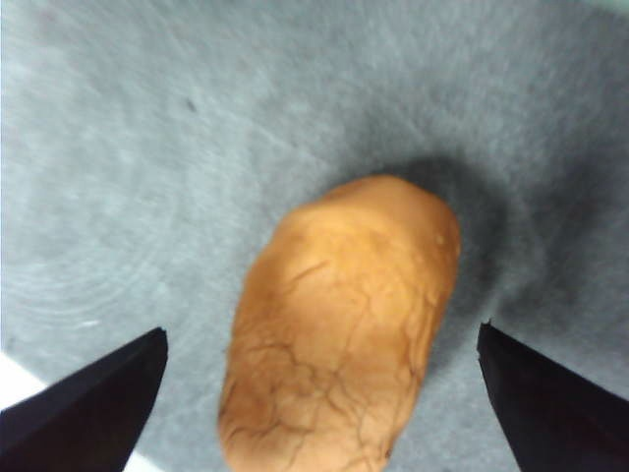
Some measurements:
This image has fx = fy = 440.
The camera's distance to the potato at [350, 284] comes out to 9 centimetres.
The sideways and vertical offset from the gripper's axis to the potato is 0 centimetres right and 3 centimetres up.
